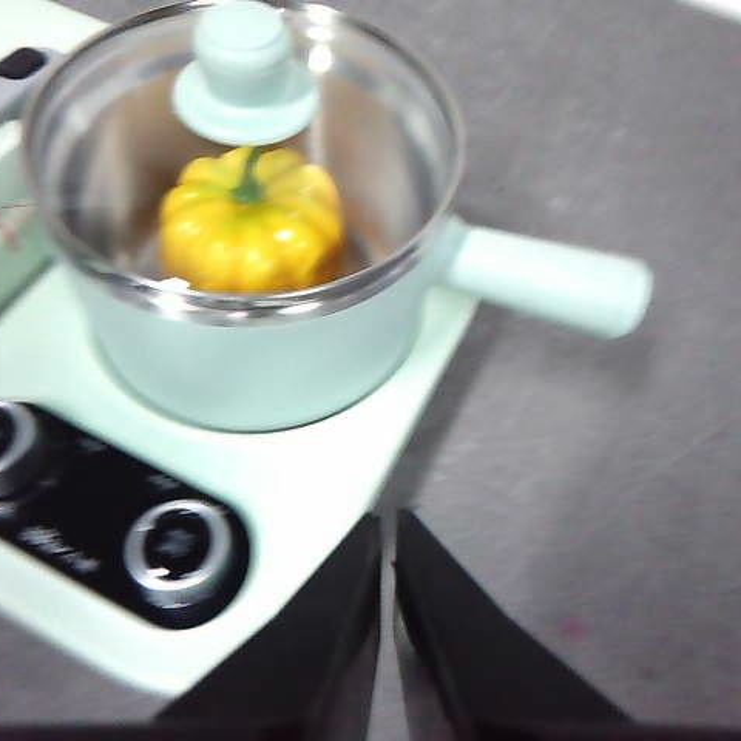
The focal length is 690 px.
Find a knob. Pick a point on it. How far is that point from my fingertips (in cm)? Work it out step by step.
Where the fingertips would meet: at (390, 535), depth ≈ 12.3 cm
Knob: at (178, 547), depth ≈ 24.9 cm
Forward = object depth − fingertip depth = 24.9 − 12.3 = 12.6 cm
Right of the fingertips ≈ -7.5 cm
Down from the fingertips ≈ 3.4 cm
Straight-line distance = √(forward² + right² + down²) = √(12.6² + (-7.5)² + 3.4²) = 15.1 cm
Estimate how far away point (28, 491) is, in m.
0.268
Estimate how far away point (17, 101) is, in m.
0.285
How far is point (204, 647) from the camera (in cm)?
24.8
